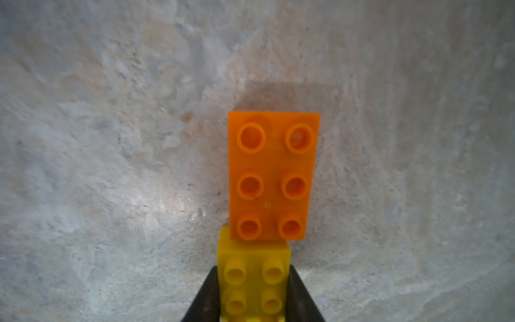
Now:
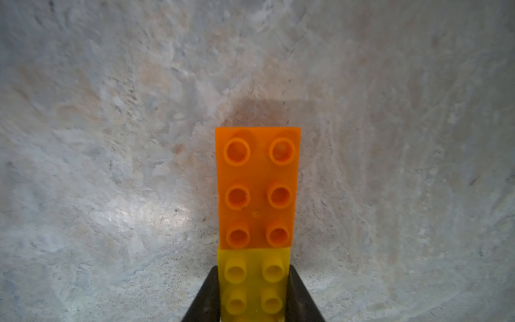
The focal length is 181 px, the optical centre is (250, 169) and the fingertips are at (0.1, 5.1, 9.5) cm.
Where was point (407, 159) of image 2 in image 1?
[443, 114]
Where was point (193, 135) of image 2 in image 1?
[203, 100]
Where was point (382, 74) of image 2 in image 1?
[416, 11]
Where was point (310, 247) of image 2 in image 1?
[332, 219]
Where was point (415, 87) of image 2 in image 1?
[456, 25]
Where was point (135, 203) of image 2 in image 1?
[147, 178]
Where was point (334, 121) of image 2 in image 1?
[358, 75]
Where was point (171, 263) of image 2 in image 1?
[187, 240]
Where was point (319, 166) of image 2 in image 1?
[342, 128]
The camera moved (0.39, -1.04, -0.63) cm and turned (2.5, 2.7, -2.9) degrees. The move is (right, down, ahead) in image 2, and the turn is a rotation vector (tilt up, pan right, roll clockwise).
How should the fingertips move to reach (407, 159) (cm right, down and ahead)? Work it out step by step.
In image 1: (443, 114)
Lens distortion: small, but non-square pixels can throw off triangulation
Estimated depth ≈ 9.5 cm
Right of the camera = (x - centre x) × depth / focal length = (407 - 250) × 9.5 / 181 = 8.2 cm
Down from the camera = (y - centre y) × depth / focal length = (159 - 169) × 9.5 / 181 = -0.5 cm
Offset = (right, down, depth) - fingertips = (8.2, -0.5, 9.5) - (0.1, 5.1, 9.5) = (8.1, -5.6, 0.0) cm
Would the fingertips close on that exact spot? no
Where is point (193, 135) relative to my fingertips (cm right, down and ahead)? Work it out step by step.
In image 1: (203, 100)
Lens distortion: small
With the camera's turn undone = (203, 100) rotated by (-2.5, -2.7, 2.9) degrees = (198, 106)
Shift in y = 106 - 135 = -29 px
Pixels from centre = 106 - 169 = -63 px
Depth = (focal length × move down - pixels from centre × move ahead) / shift = (181 × (-1.04) - (-63) × (-0.63)) / (-29) = (-188.24 - 39.69) / (-29) = -227.93 / (-29) = 7.9 cm
Right of the camera = (x - centre x) × depth / focal length = (193 - 250) × 7.9 / 181 = -2.5 cm
Down from the camera = (y - centre y) × depth / focal length = (135 - 169) × 7.9 / 181 = -1.5 cm
Offset = (right, down, depth) - fingertips = (-2.5, -1.5, 7.9) - (0.1, 5.1, 9.5) = (-2.6, -6.6, -1.6) cm
Would the fingertips close on that exact spot? no
